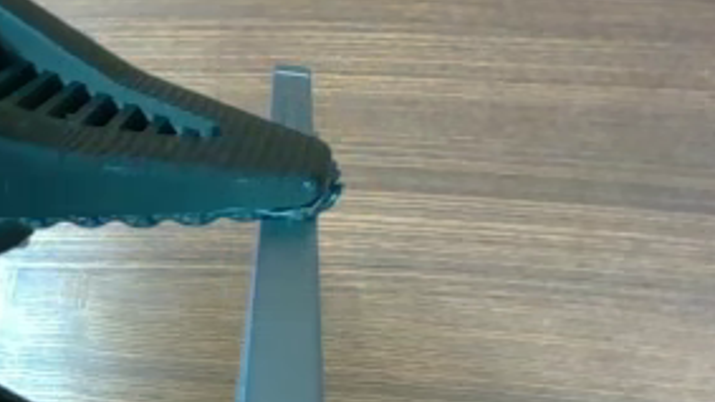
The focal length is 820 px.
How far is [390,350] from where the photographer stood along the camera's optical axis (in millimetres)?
388

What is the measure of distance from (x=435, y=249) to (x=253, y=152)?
0.988 ft

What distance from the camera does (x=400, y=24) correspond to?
459 millimetres

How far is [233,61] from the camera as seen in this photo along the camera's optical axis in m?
0.444

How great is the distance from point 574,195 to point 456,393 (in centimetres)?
11.5

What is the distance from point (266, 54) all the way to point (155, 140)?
34.7 cm

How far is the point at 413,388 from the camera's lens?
1.253 feet

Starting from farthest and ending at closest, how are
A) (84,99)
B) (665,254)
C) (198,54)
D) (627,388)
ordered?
(198,54)
(665,254)
(627,388)
(84,99)

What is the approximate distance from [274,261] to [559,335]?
12.42 inches

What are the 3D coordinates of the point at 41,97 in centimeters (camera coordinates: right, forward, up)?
(-4.8, 12.0, 1.6)

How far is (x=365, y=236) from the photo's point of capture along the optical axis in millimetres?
409

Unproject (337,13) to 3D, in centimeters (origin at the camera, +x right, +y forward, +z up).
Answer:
(-1.3, 45.9, 10.1)

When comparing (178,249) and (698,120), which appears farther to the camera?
(698,120)

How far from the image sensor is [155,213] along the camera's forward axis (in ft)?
0.341

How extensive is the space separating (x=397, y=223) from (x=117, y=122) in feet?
0.993

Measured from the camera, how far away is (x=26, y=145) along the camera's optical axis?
95mm

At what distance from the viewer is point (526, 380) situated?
1.270 feet

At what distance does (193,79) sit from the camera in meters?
0.440

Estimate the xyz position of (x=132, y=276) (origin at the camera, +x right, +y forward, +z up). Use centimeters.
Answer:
(-11.2, 39.4, -3.7)

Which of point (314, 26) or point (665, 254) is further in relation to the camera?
point (314, 26)

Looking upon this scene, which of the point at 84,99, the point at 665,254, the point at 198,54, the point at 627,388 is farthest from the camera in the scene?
the point at 198,54

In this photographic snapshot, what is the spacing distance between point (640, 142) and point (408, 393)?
17.3cm
